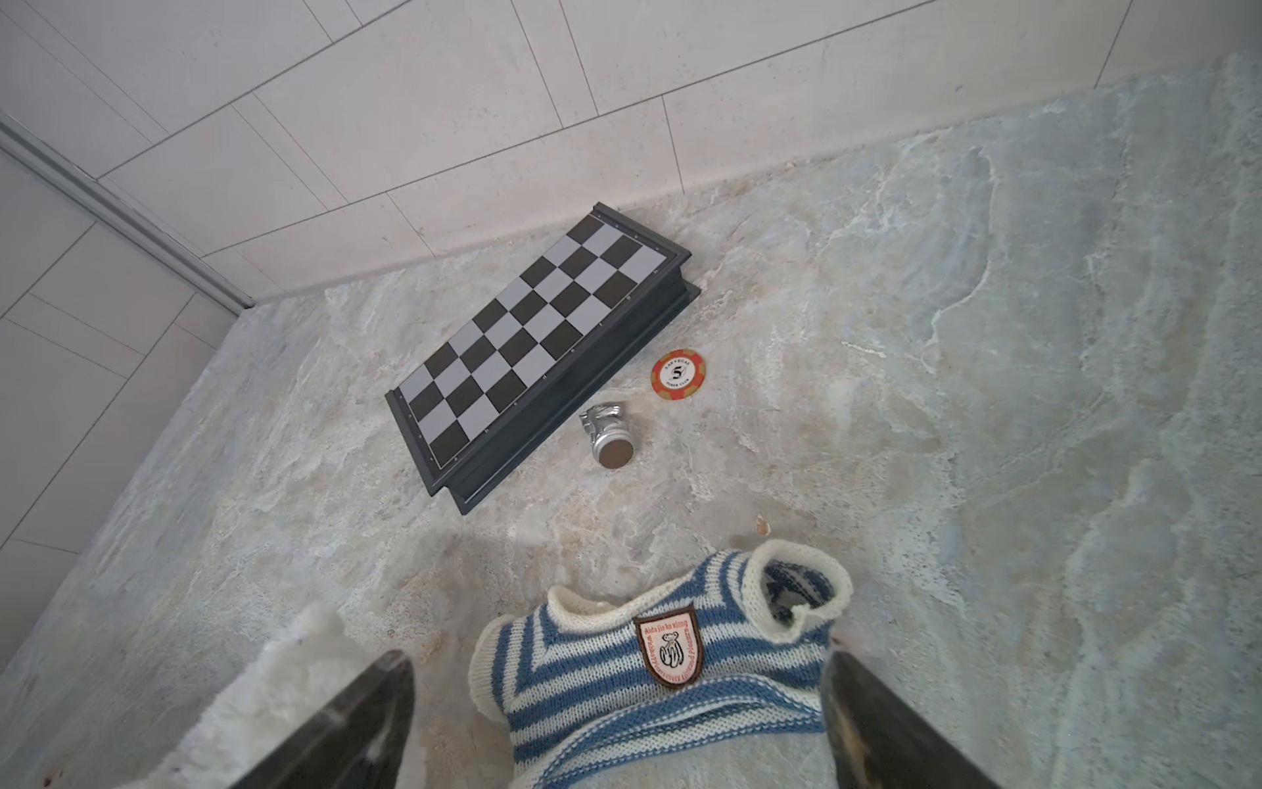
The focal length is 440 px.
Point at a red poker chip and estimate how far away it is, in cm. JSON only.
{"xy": [681, 368], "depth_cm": 32.5}
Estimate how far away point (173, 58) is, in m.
0.431
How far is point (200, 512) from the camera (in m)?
0.478
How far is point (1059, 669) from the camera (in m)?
0.185
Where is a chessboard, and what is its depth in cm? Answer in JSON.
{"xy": [554, 335], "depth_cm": 34.2}
